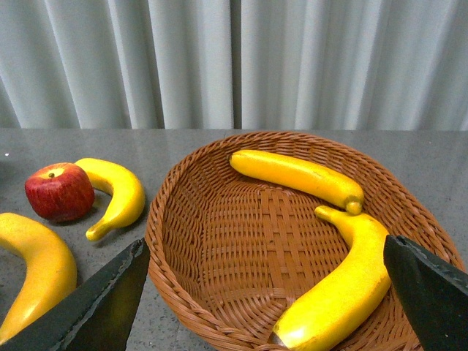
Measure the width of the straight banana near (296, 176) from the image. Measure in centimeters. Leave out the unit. 4
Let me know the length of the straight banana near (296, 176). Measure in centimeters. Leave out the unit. 17
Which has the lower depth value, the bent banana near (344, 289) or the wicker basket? bent banana
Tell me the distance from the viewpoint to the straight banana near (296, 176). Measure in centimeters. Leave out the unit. 37
